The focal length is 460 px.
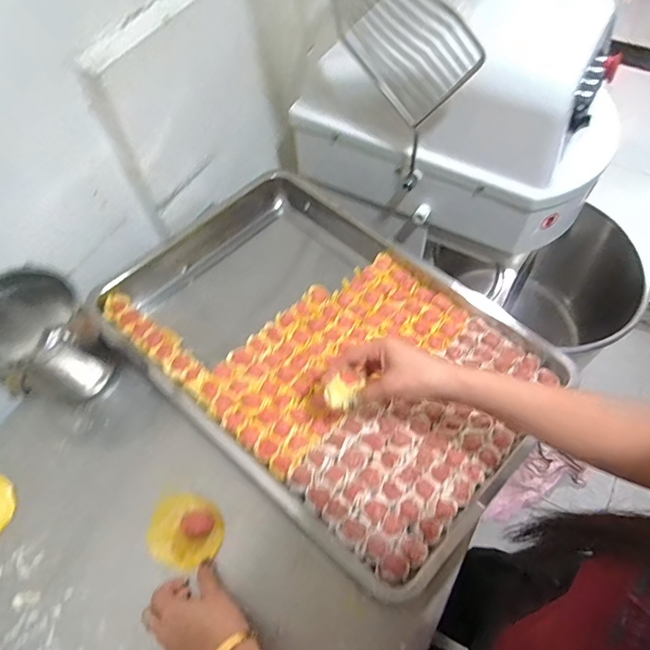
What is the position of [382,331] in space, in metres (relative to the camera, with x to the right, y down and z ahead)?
(0.082, 0.014, 0.632)

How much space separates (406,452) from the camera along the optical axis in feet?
1.76

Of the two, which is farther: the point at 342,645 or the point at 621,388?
the point at 621,388

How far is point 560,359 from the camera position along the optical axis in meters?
0.58

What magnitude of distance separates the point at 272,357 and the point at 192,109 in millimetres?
416

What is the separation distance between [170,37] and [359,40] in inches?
10.12

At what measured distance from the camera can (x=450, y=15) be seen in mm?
586

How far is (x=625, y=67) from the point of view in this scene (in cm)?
208.0

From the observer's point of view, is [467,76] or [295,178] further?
[295,178]

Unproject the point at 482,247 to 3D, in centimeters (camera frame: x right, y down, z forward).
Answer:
(29.2, -13.6, 84.6)

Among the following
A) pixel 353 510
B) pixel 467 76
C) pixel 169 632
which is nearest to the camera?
pixel 169 632

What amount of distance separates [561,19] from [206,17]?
0.56m

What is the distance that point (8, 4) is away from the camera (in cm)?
57.6

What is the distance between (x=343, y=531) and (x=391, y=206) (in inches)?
23.40

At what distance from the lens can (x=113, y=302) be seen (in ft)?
2.21

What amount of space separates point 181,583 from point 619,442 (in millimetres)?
459

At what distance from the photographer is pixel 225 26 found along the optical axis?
0.78 metres

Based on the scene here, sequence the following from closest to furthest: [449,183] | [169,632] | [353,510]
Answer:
1. [169,632]
2. [353,510]
3. [449,183]

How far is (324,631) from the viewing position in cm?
45.8

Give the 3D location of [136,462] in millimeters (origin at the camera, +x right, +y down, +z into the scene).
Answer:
(-236, 178, 579)

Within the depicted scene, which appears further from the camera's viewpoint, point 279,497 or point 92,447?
point 92,447

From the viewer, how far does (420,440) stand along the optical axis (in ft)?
1.79

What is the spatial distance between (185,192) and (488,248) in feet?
1.73
